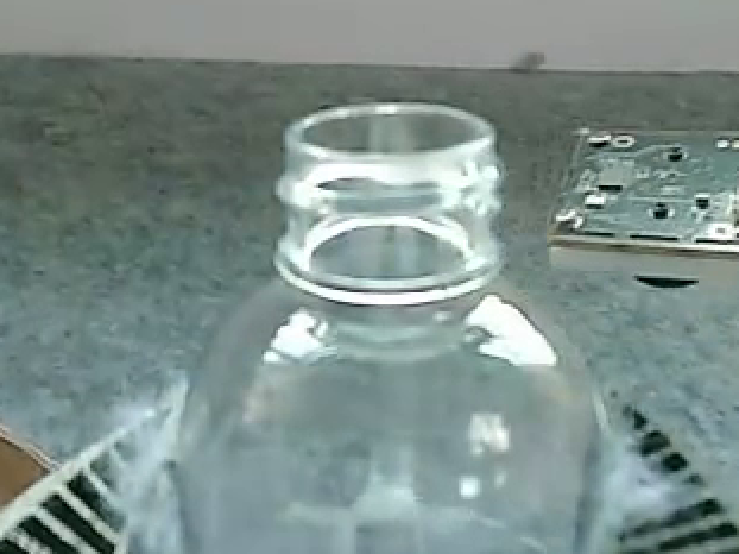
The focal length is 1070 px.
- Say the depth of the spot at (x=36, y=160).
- It's 14.8 in away.
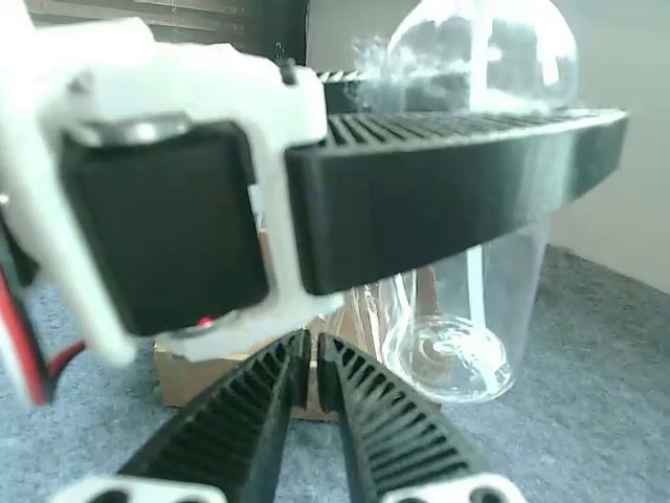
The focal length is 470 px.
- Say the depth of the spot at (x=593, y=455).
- It's 10.0 in away.
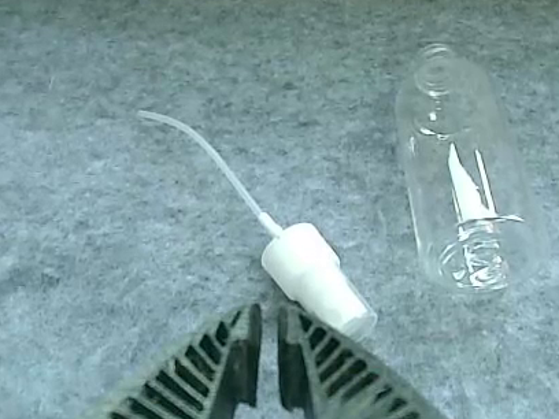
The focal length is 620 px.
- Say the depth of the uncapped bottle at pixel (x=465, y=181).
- It's 9.7 in away.
